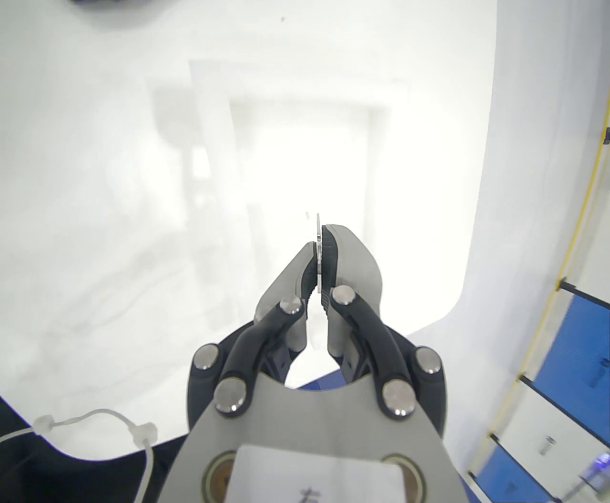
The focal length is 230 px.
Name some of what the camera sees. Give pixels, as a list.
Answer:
- thin flat key [319,233]
- thin white cable [100,411]

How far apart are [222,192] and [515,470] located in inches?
188.09

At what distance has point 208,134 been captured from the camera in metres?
0.144

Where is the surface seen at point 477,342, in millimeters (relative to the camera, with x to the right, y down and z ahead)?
(1561, 940, 2137)

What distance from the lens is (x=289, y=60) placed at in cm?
18.3

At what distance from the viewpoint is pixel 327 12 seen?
180 millimetres

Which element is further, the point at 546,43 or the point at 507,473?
the point at 507,473

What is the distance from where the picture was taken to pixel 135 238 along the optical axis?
177 mm

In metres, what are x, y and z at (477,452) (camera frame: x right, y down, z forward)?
(2.455, 3.139, 3.192)

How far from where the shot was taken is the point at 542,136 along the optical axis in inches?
56.09

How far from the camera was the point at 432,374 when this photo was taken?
65mm

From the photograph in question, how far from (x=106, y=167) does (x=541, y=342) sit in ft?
12.824

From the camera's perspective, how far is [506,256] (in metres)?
1.783

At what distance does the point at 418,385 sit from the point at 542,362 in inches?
152.80

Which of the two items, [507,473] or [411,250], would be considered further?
[507,473]

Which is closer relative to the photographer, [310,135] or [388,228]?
[310,135]

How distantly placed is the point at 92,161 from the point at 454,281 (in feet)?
1.594

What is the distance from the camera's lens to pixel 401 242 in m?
0.307
